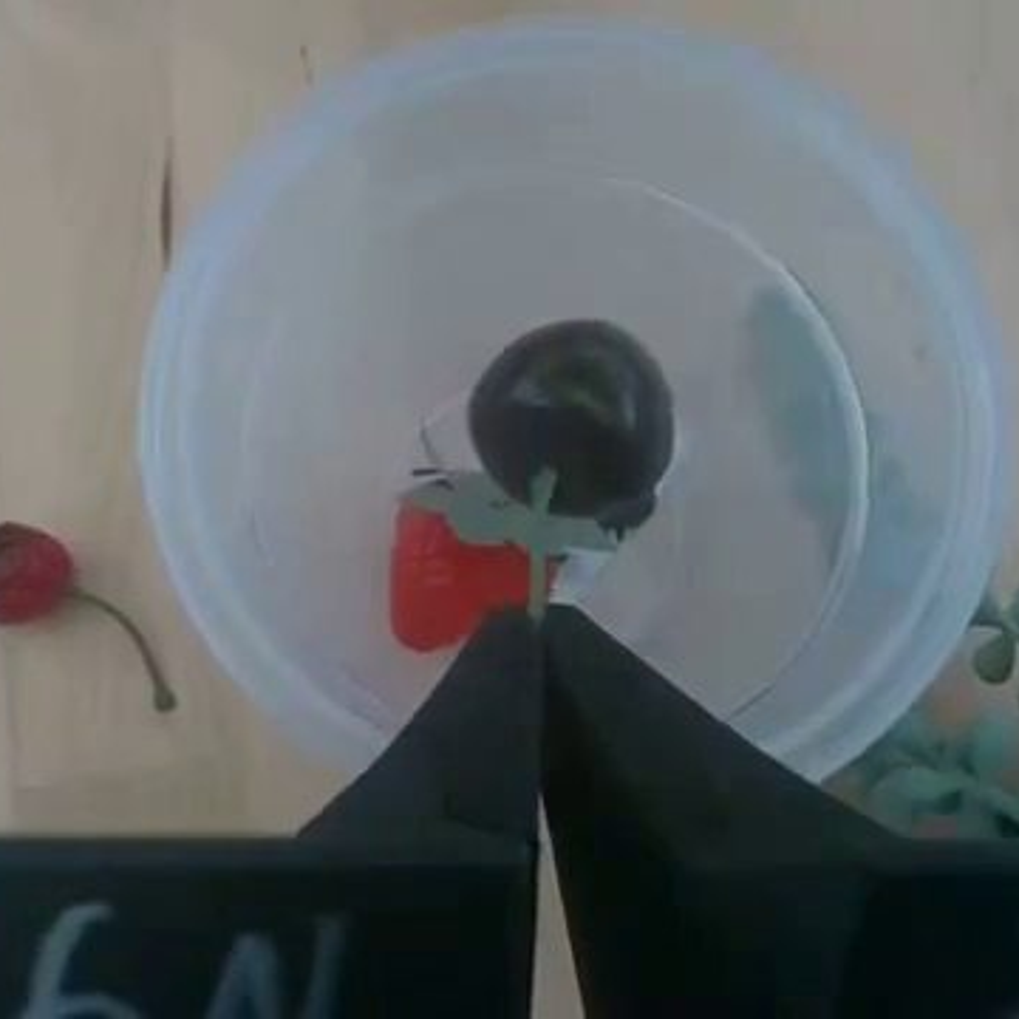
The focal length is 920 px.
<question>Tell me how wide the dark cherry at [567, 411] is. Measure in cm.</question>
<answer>2.8 cm</answer>
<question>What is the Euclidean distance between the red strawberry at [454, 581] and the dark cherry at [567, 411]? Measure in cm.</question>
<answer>3.2 cm</answer>
